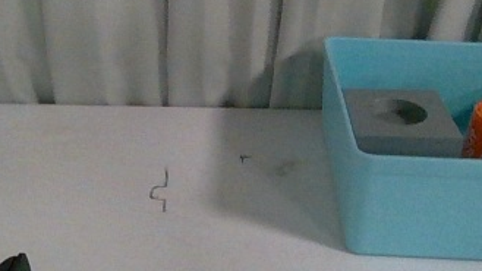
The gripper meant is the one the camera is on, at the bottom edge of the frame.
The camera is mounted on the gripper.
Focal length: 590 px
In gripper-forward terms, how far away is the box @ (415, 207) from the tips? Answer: 284mm along the approach axis.
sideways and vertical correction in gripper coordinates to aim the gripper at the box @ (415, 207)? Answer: You'd move 153mm right and 200mm down.
